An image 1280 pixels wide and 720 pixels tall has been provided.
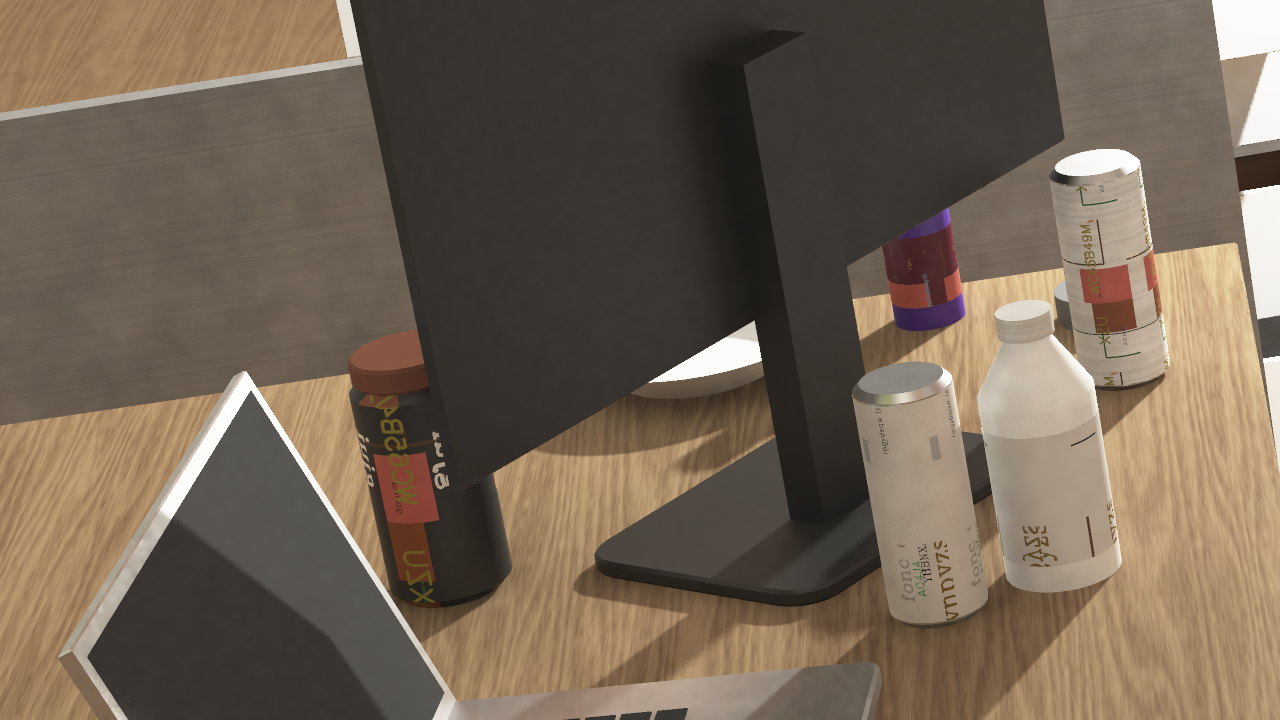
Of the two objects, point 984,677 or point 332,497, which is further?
point 332,497

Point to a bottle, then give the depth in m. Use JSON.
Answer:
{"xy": [1046, 458], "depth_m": 2.562}

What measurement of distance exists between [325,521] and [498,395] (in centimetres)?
11.2

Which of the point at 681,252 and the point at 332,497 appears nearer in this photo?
the point at 681,252

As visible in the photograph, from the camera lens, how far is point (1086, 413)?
2.566m

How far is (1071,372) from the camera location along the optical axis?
256.5 cm

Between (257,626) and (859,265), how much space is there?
1048mm

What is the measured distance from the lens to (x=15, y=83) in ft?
22.125

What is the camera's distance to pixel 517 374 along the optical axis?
8.350 feet

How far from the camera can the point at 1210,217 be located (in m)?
3.333

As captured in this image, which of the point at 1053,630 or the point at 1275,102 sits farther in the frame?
the point at 1275,102

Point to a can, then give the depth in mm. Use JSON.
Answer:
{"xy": [1110, 268], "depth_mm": 2816}

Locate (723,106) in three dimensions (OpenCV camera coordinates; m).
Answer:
(0.045, -0.137, 2.638)

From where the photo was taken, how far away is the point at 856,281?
3.363 metres

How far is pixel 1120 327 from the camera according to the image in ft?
9.280

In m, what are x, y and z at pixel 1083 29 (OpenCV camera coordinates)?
(0.299, -0.223, 3.291)

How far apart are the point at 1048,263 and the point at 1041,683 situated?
0.900 m

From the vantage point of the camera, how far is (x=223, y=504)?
7.923 feet

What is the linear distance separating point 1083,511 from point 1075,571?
3.3 centimetres
